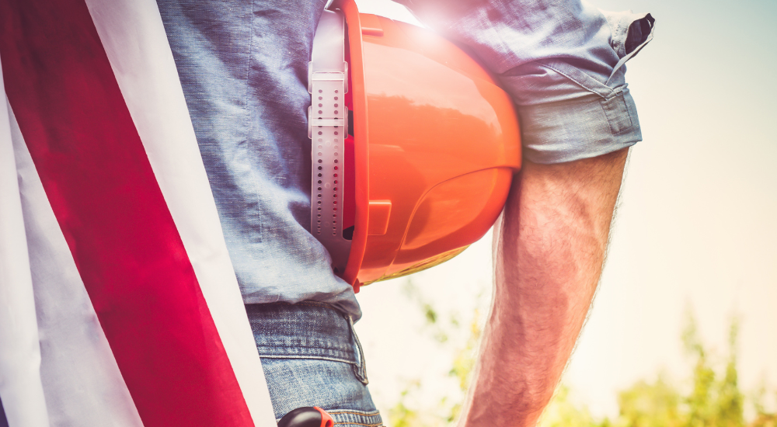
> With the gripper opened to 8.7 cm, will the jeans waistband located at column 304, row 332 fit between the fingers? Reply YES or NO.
YES
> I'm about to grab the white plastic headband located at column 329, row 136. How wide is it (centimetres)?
2.9 cm
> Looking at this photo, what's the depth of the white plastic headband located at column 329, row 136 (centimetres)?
38.6 cm
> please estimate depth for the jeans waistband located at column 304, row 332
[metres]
0.388 m
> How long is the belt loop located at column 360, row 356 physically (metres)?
0.055 m
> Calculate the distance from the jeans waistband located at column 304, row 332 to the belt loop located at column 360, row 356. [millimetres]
70 mm
